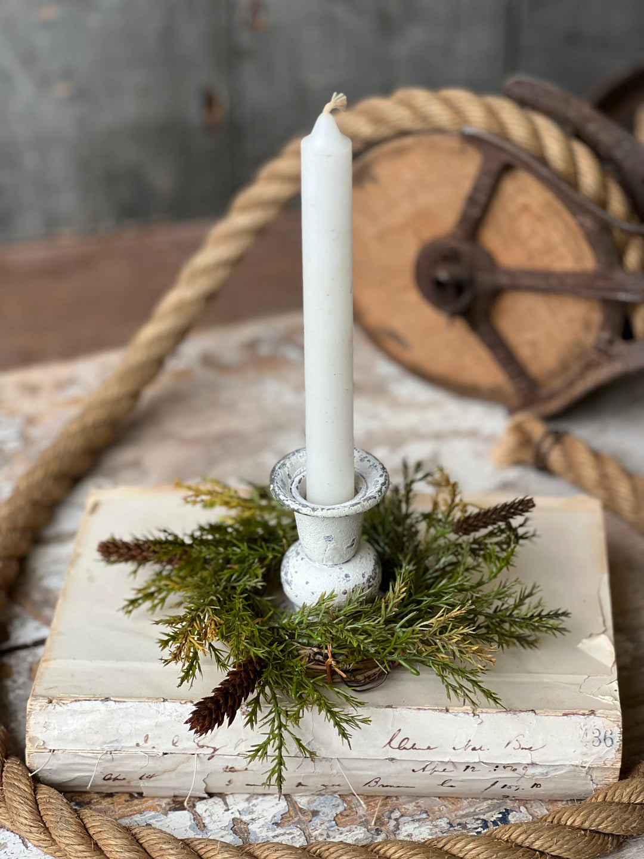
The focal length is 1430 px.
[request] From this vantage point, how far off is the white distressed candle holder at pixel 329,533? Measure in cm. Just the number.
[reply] 56
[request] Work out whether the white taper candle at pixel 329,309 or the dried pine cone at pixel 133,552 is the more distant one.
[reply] dried pine cone
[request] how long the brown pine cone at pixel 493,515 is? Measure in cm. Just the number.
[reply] 4
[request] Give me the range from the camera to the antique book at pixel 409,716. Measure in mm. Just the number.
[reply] 564
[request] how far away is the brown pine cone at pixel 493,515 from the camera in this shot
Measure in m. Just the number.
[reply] 0.60
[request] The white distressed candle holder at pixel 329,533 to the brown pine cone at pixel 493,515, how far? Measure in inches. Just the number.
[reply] 3
